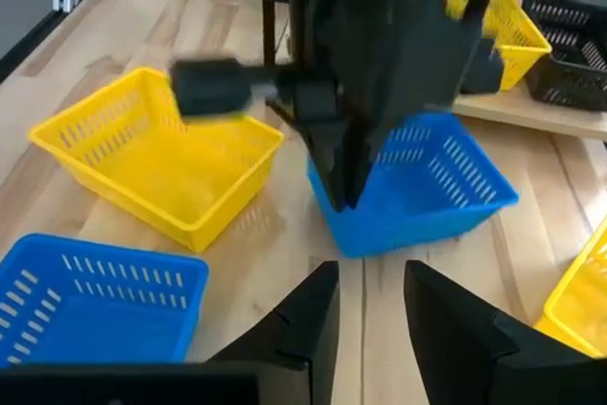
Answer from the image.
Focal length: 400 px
If we cropped this photo down to only its right half, would the part of the yellow basket at (x=181, y=174) still be in it?
no
In photo terms, if a rope tied to the blue basket at (x=438, y=187) is pulled rightwards, does the blue basket at (x=438, y=187) move away from the centre or toward the centre?
away from the centre
